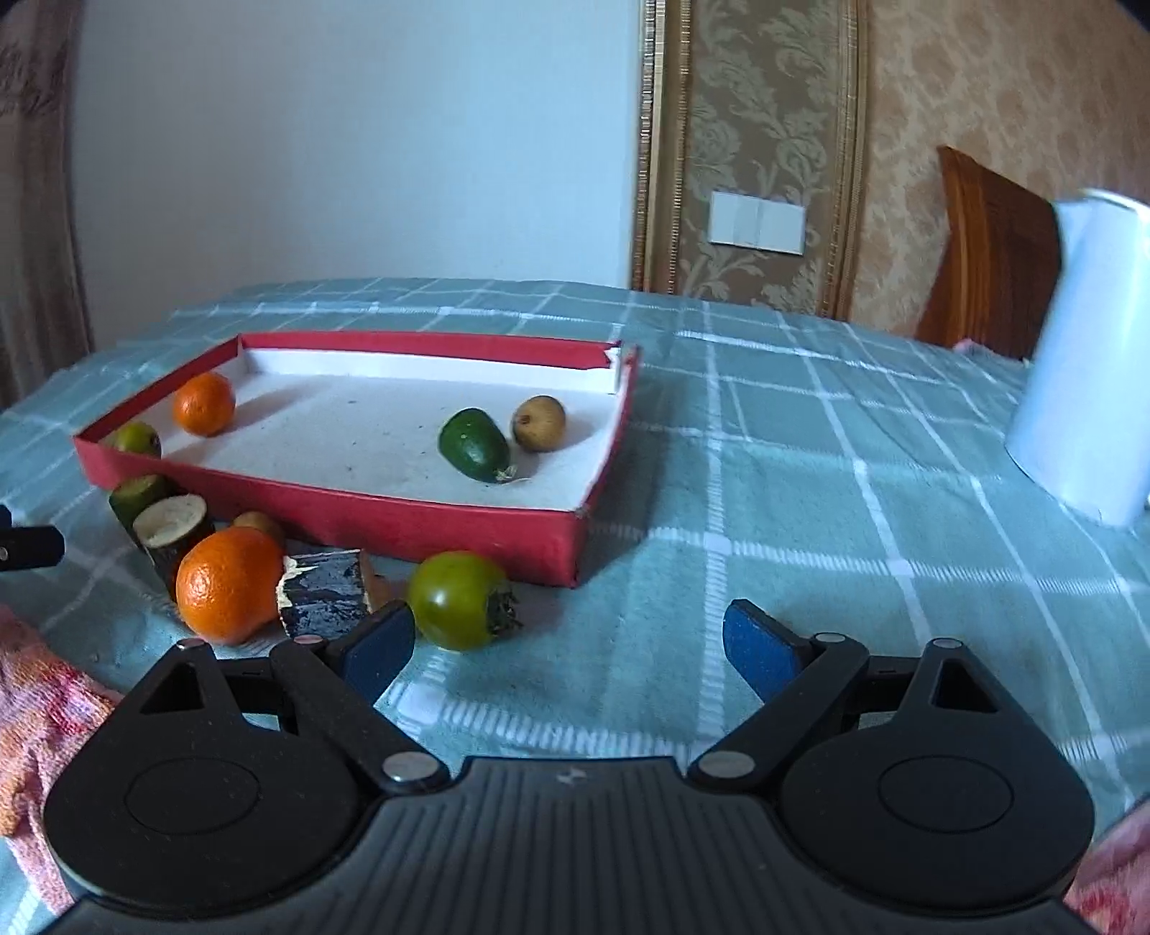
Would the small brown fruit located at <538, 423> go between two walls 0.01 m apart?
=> No
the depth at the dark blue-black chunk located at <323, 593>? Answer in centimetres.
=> I'd say 15.2 cm.
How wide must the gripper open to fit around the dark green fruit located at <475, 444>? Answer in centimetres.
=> Best guess: 2.8 cm.
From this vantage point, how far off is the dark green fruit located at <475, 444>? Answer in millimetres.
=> 249 mm, roughly.
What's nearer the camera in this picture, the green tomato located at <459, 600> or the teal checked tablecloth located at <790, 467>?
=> Pretty sure it's the green tomato.
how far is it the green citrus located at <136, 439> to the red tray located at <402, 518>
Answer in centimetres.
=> Straight line: 19.0 cm.
